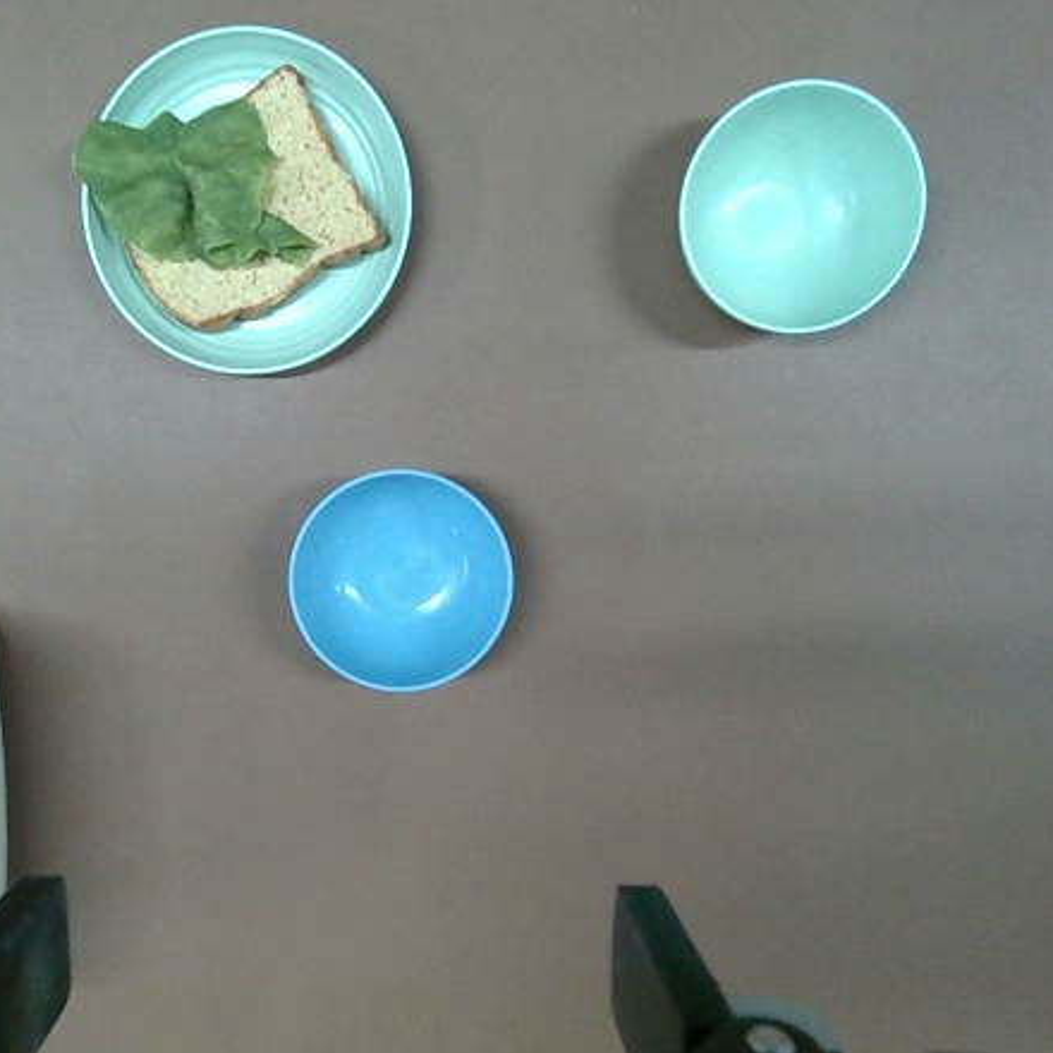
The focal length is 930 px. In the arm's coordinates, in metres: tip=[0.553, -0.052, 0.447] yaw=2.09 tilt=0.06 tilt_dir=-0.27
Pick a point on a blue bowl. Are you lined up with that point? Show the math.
Blue bowl: at (400, 580)
Spot straight below the gripper: (414, 591)
Offset right in the image: about -0.009 m
Offset up in the image: about 0.007 m
Image right, in the arm's axes = (cos(yaw), sin(yaw)) = (cos(2.09), sin(2.09)) = (-0.496, 0.868)
Image up, in the arm's axes = (-sin(yaw), cos(yaw)) = (-0.868, -0.496)
Move = offset right * image right + offset up * image up = -0.009 * (-0.496, 0.868) + 0.007 * (-0.868, -0.496) = (-0.002, -0.011) m
New position = tip + move = (0.553, -0.052) + (-0.002, -0.011) = (0.551, -0.063) m
Length of the move = sqrt((-0.002)^2 + (-0.011)^2) = 0.011 m
Lined up (within 0.02 m)? 0.011 < 0.02, so yes
